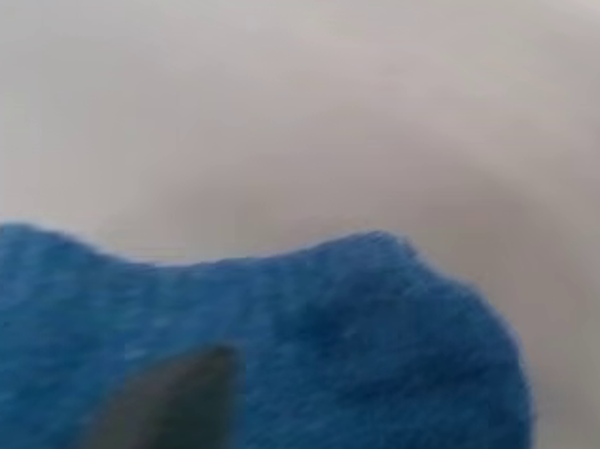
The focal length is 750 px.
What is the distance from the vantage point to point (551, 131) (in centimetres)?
20.8

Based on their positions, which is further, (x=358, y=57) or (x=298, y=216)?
(x=358, y=57)

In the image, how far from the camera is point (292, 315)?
5.20 inches

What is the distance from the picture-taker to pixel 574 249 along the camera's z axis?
174 mm

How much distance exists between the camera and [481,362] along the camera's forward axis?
12.7cm

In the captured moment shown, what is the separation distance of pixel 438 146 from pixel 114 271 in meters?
0.093

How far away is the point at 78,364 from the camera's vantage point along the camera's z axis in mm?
119

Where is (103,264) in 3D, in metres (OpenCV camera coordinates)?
(-0.034, 0.007, 0.135)

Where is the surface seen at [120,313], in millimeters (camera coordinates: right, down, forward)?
(-30, 15, 128)

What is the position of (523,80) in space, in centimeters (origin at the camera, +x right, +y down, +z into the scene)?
(6.8, -4.3, 22.4)

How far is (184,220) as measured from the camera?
0.151 metres

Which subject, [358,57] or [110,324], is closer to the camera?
[110,324]

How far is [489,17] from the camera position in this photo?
0.246m

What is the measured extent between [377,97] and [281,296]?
0.083 meters

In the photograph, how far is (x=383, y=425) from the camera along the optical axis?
11.9 cm

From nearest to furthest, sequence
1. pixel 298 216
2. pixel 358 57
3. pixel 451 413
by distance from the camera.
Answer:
pixel 451 413 < pixel 298 216 < pixel 358 57

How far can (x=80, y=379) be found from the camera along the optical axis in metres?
0.117

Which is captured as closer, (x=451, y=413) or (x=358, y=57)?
(x=451, y=413)

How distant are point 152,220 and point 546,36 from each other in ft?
0.524

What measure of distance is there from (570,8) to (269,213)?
168 millimetres

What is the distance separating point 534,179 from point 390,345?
0.275 feet

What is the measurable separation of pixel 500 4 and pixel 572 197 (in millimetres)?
95

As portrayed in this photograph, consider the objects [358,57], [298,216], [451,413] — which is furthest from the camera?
[358,57]
